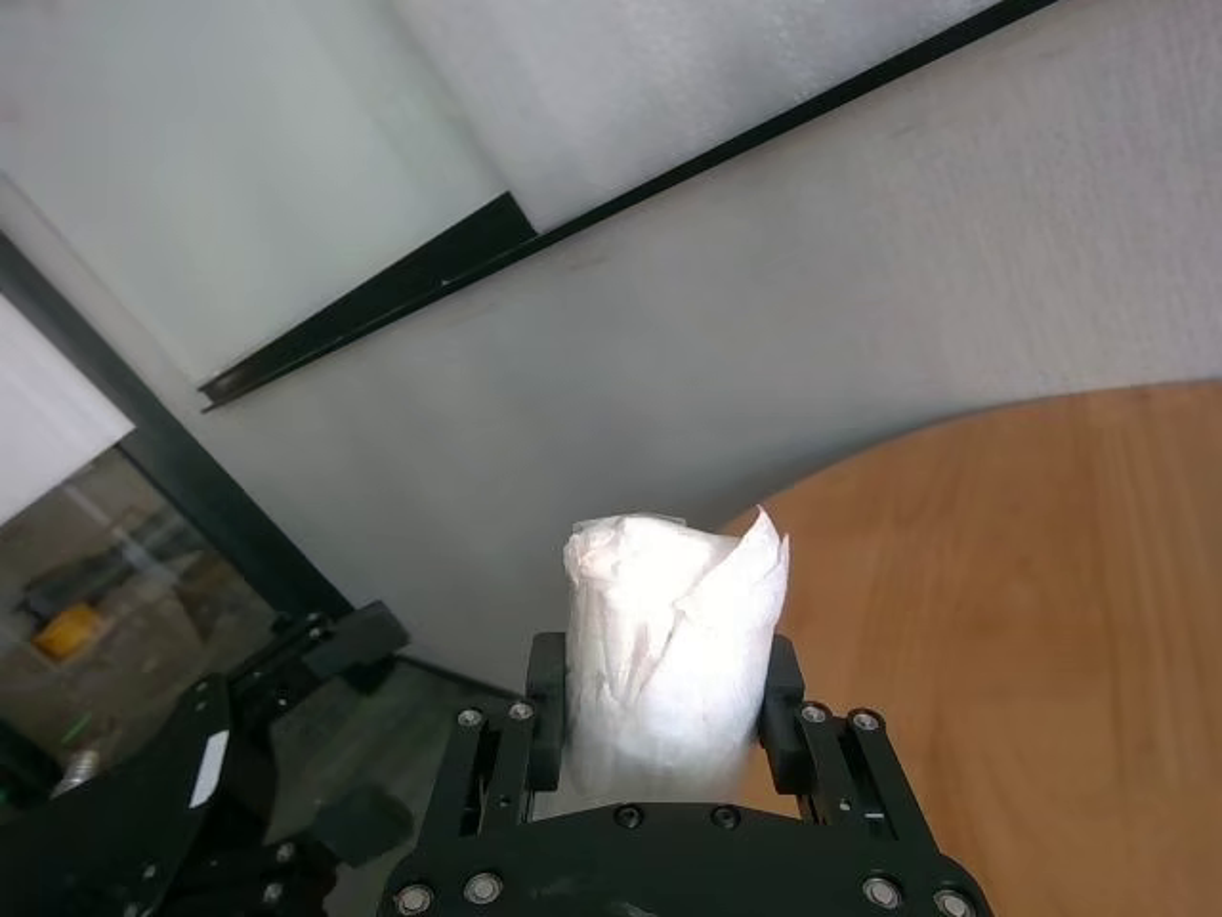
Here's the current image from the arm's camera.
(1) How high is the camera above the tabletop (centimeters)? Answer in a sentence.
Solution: The camera is 31.8 centimetres above the tabletop.
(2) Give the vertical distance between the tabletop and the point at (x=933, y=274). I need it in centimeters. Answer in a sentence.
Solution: Relative to the tabletop, the height of the point at (x=933, y=274) is 10.8 centimetres.
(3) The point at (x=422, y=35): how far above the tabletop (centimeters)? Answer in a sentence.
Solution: Measured up from the tabletop, the point at (x=422, y=35) is at 42.7 centimetres.
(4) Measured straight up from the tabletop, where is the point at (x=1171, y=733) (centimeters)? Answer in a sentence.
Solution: Measured up from the tabletop, the point at (x=1171, y=733) is at 0.0 centimetres.
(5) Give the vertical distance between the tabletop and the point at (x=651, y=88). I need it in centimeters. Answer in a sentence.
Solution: The point at (x=651, y=88) is 30.2 centimetres above the tabletop.
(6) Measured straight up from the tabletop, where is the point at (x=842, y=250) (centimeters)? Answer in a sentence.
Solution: Relative to the tabletop, the height of the point at (x=842, y=250) is 14.3 centimetres.
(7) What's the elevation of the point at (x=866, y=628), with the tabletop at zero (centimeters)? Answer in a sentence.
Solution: The point at (x=866, y=628) is 0.0 centimetres above the tabletop.
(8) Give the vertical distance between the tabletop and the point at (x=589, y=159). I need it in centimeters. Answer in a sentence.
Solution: The point at (x=589, y=159) is 28.4 centimetres above the tabletop.
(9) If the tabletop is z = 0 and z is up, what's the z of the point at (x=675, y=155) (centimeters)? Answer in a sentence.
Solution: Measured up from the tabletop, the point at (x=675, y=155) is at 25.7 centimetres.
